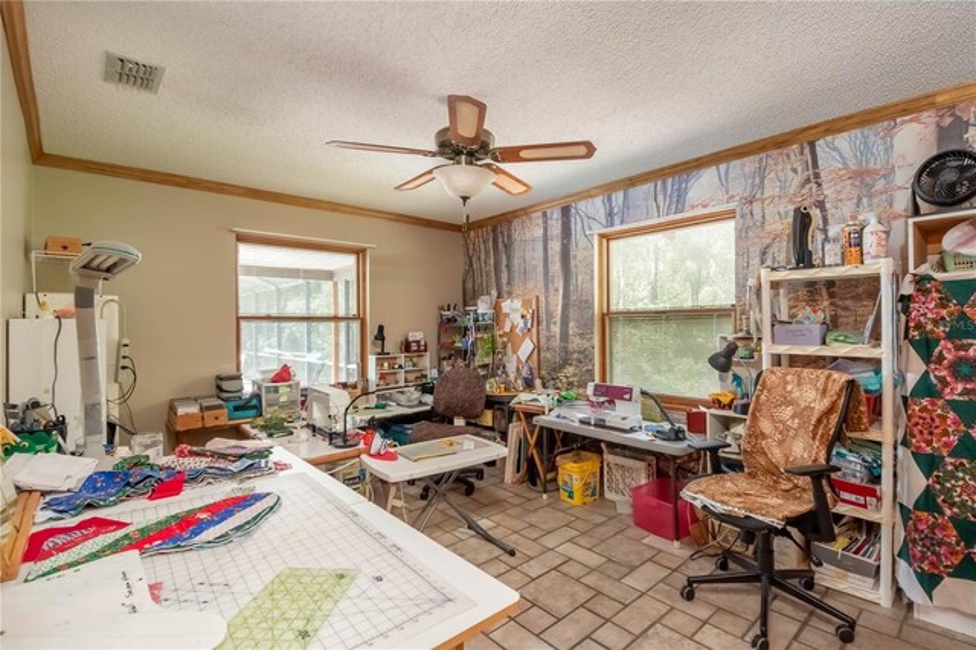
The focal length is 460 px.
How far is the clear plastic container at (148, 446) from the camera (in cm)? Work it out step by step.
Edges: (129, 446), (164, 446)
Physical size ≈ 17.2 cm
Apparent size = 164 − 129 = 35 px
Distance from the camera = focal length × physical size / apparent size = 460 × 17.2 / 35 = 226.1 cm
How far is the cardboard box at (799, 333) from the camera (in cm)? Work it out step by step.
Edges: (772, 333), (825, 335)
Physical size ≈ 30.2 cm
Apparent size = √((825 − 772)² + (335 − 333)²) = 53 px
Distance from the camera = focal length × physical size / apparent size = 460 × 30.2 / 53 = 262.1 cm
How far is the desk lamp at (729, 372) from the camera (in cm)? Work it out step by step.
Edges: (726, 340), (739, 398)
Physical size ≈ 37.2 cm
Apparent size = √((739 − 726)² + (398 − 340)²) = 59 px
Distance from the camera = focal length × physical size / apparent size = 460 × 37.2 / 59 = 290.0 cm
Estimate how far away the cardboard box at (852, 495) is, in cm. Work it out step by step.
Edges: (832, 487), (880, 497)
Physical size ≈ 25.0 cm
Apparent size = √((880 − 832)² + (497 − 487)²) = 49 px
Distance from the camera = focal length × physical size / apparent size = 460 × 25.0 / 49 = 234.7 cm
